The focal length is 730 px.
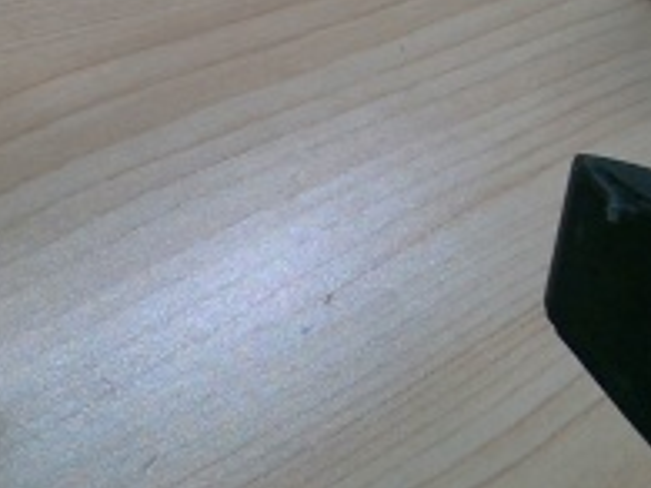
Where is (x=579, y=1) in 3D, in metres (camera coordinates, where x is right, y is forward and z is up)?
(0.080, 0.244, 0.078)

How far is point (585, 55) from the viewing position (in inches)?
9.02

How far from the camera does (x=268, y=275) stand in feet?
0.501

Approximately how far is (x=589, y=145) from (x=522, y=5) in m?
0.055

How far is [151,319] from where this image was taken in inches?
5.47

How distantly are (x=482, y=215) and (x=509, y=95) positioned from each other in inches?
1.78

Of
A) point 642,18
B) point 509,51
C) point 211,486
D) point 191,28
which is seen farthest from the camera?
point 642,18

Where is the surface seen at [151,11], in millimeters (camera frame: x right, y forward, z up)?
(-45, 181, 60)

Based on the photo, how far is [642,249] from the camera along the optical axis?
3.56 inches

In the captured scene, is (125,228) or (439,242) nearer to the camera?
(125,228)

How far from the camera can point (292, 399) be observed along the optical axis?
14.1 centimetres

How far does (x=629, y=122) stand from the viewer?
0.717ft

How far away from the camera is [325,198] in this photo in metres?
0.168

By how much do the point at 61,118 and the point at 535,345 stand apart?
4.53 inches

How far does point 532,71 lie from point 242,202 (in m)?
0.104

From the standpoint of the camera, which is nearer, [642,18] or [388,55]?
[388,55]

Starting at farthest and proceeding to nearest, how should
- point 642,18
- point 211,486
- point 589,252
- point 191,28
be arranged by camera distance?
1. point 642,18
2. point 191,28
3. point 211,486
4. point 589,252

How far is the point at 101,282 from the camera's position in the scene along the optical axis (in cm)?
13.9

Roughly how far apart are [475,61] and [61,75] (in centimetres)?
11.5

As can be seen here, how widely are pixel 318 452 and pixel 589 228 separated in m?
0.065

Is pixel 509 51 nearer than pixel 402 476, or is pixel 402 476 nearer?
pixel 402 476

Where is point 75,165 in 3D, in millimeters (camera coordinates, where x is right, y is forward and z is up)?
(-54, 150, 17)

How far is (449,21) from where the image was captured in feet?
0.713
